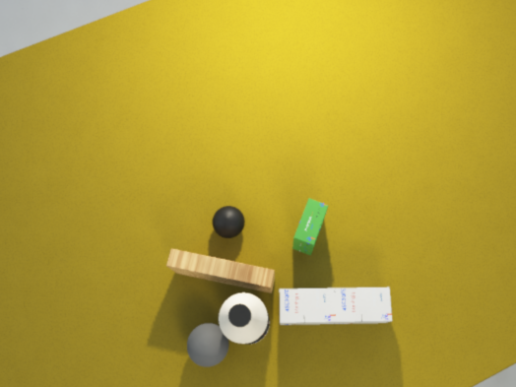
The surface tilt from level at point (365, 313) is 0°.
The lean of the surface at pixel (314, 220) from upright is 90°.
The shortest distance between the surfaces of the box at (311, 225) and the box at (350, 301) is 6.4 centimeters.
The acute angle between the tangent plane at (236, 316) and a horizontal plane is 0°.
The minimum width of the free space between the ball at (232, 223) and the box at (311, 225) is 9.1 centimeters.
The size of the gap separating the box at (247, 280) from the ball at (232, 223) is 4.5 centimeters.
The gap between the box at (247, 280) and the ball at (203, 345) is 7.0 centimeters.
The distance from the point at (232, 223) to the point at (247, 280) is 10.8 centimeters.
